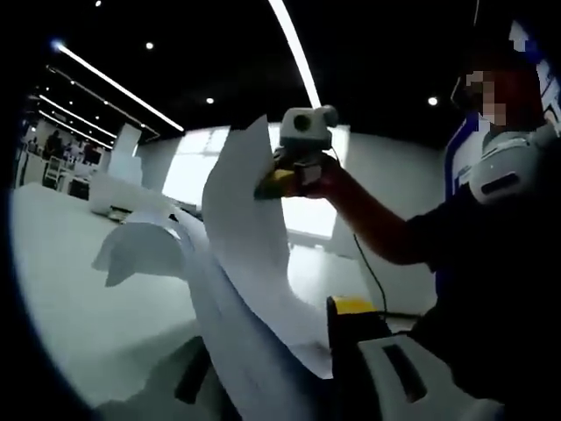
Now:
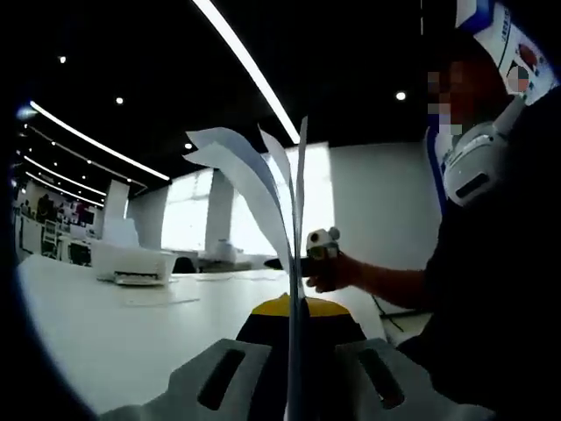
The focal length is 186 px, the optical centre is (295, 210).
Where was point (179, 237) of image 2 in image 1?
[181, 188]
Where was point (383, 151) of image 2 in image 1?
[402, 149]
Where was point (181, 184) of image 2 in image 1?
[194, 137]
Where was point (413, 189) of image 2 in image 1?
[422, 193]
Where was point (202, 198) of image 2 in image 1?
[212, 154]
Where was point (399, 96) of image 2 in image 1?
[430, 100]
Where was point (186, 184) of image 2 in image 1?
[199, 138]
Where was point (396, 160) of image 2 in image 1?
[412, 162]
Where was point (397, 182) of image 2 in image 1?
[408, 183]
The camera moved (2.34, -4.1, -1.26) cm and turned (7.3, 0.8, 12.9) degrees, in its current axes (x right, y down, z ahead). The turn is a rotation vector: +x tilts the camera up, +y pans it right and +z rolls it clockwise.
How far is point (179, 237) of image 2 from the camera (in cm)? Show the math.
Match in image 1: (181, 188)
Lens distortion: too large to triangulate
Estimated depth ~ 297.2 cm
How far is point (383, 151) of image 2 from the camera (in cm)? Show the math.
Match in image 1: (402, 149)
Lens distortion: too large to triangulate
Estimated depth ~ 255.8 cm
